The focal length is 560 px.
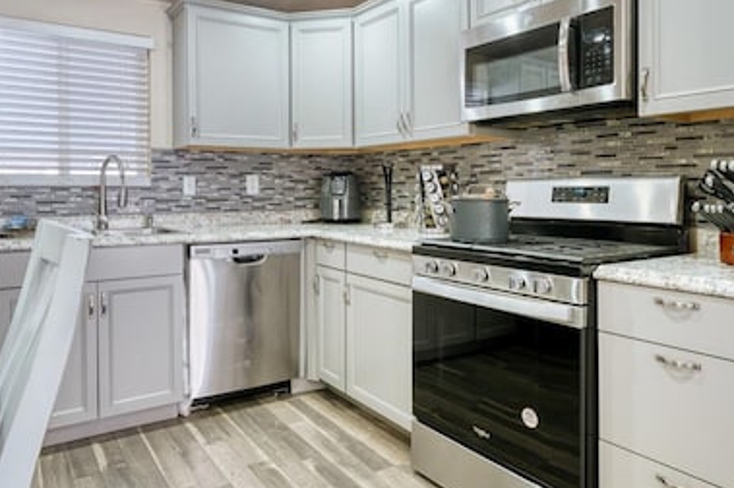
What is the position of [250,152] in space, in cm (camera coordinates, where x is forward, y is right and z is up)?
(346, -73, 59)

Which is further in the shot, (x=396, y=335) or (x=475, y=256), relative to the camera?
(x=396, y=335)

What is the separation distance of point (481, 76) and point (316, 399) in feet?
6.06

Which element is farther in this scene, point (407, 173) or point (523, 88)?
point (407, 173)

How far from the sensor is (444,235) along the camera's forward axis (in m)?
2.71

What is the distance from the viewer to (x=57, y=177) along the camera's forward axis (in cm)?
290

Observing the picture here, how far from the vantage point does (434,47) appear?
263cm

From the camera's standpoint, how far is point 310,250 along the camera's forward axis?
301 centimetres

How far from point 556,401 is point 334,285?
4.52ft

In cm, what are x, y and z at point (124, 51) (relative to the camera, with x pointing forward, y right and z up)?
(307, -139, 111)

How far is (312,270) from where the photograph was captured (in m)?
3.01

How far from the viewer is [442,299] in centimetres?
210

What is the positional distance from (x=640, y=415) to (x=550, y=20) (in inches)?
53.4

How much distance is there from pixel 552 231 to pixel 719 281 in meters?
0.96

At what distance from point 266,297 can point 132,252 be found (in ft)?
2.30

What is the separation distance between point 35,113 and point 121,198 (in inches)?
24.1

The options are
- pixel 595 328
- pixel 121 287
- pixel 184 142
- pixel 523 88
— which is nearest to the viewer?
pixel 595 328

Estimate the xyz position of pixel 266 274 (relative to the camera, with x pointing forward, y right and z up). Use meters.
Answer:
(2.90, -0.52, -0.15)

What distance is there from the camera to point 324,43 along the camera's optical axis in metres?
3.20

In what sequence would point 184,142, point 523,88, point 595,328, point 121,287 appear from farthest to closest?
1. point 184,142
2. point 121,287
3. point 523,88
4. point 595,328

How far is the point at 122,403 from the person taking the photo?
2.61 metres

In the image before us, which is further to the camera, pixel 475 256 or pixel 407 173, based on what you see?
pixel 407 173

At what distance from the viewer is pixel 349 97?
3161mm
